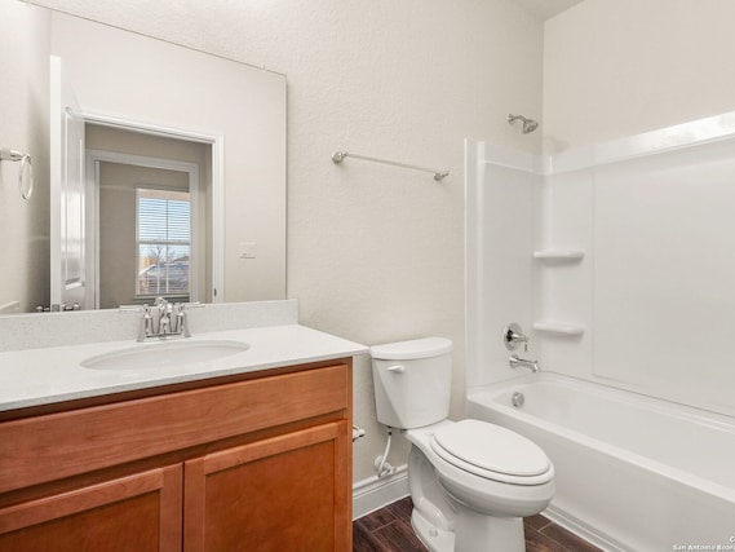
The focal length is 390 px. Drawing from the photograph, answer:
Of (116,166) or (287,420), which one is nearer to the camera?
(287,420)

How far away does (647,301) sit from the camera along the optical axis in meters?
2.03

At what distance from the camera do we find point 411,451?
1749 mm

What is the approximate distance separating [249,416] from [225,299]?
1.88 ft

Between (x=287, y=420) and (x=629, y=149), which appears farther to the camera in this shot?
(x=629, y=149)

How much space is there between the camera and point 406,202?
1.92 metres

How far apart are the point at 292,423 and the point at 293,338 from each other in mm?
327

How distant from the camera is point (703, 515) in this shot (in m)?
1.28

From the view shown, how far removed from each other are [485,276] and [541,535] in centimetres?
124

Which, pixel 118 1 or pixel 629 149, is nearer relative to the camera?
pixel 118 1

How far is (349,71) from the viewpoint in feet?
5.65

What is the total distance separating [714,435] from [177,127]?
260 centimetres

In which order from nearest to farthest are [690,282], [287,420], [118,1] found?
[287,420] < [118,1] < [690,282]

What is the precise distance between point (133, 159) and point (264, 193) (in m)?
0.44

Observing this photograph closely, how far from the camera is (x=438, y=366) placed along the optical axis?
1.73 m

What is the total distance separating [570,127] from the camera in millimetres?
2418

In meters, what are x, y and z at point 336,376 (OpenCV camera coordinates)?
(-0.09, 0.30, 1.16)

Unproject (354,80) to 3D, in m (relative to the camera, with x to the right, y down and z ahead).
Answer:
(-0.06, -0.87, 1.74)

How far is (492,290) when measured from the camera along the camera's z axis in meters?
2.25

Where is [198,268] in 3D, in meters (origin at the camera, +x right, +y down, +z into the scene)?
(-0.62, -0.03, 1.42)

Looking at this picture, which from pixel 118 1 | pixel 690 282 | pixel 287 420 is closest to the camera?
pixel 287 420

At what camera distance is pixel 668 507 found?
4.46 feet

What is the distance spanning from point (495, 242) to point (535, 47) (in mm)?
1361
